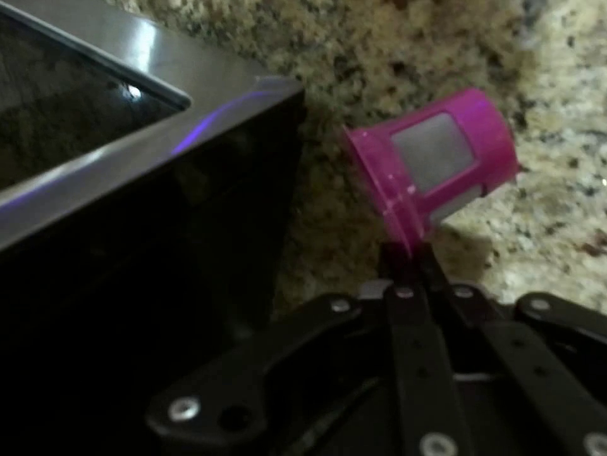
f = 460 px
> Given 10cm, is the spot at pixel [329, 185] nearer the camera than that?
No.
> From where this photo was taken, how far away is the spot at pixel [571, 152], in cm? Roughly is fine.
Depth: 19cm.
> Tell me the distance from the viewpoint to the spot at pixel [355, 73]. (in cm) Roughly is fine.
Estimated at 22cm.
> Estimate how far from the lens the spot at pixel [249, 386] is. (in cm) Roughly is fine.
That's 9cm.
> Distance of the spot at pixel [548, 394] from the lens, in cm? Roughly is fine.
The camera is 8cm from the spot at pixel [548, 394].
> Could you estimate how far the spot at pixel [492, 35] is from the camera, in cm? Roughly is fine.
About 19cm.
